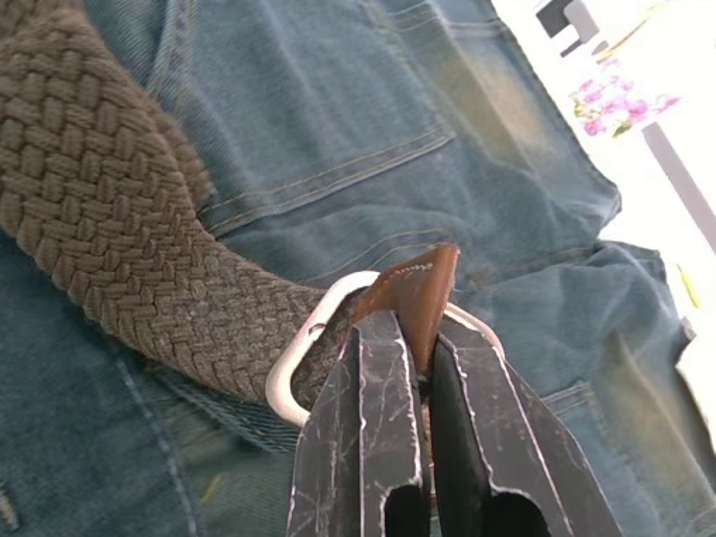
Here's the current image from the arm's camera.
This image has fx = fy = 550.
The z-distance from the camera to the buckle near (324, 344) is 0.140 meters.
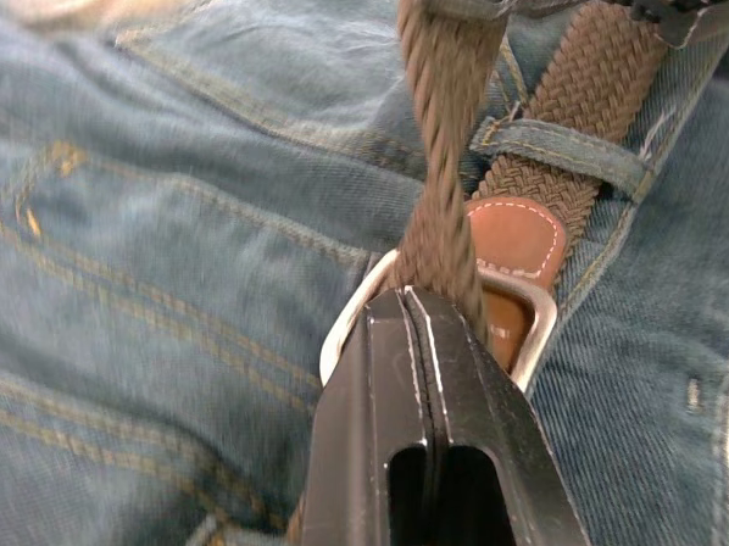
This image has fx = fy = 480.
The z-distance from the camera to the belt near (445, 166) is 0.089 meters.
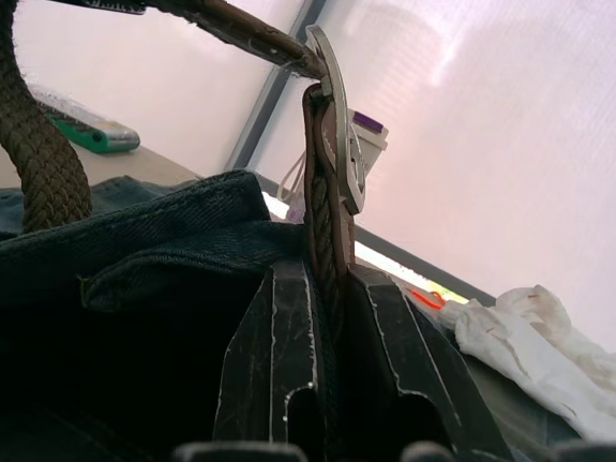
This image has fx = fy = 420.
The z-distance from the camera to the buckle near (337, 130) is 0.100 meters.
